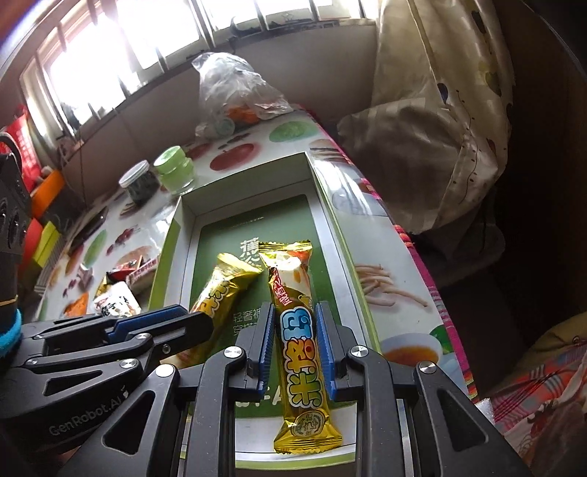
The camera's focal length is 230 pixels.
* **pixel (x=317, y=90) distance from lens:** 491 mm
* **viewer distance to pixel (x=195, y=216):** 246 mm
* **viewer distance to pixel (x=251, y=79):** 327 mm
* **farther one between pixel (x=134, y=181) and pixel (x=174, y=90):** pixel (x=174, y=90)
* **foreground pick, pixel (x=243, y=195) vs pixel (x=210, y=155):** pixel (x=243, y=195)
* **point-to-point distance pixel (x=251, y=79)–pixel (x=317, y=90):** 242 mm
